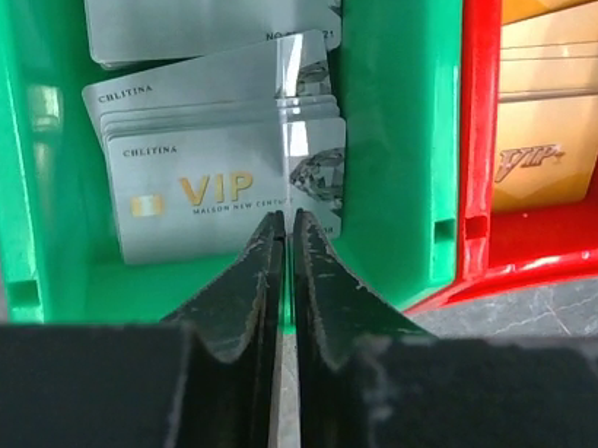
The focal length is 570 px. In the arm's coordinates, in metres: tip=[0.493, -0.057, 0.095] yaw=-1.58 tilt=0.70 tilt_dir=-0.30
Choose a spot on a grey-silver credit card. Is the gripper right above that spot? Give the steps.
Grey-silver credit card: pixel (191, 190)
Spot straight below the gripper: (248, 169)
Offset right in the image ≈ -0.021 m
Offset up in the image ≈ -0.007 m
Image right, in the arm's axes = (cos(yaw), sin(yaw)) = (cos(-1.58), sin(-1.58)) = (-0.009, -1.000)
Image up, in the arm's axes = (-sin(yaw), cos(yaw)) = (1.000, -0.009)
Move = offset right · image right + offset up · image up = -0.021 · (-0.009, -1.000) + (-0.007) · (1.000, -0.009) = (-0.007, 0.021) m
Target = tip + move = (0.493, -0.057) + (-0.007, 0.021) = (0.486, -0.036) m
Distance to move = √((-0.007)² + 0.021²) = 0.022 m
Lined up (within 0.02 m)? 0.022 ≥ 0.02, so no
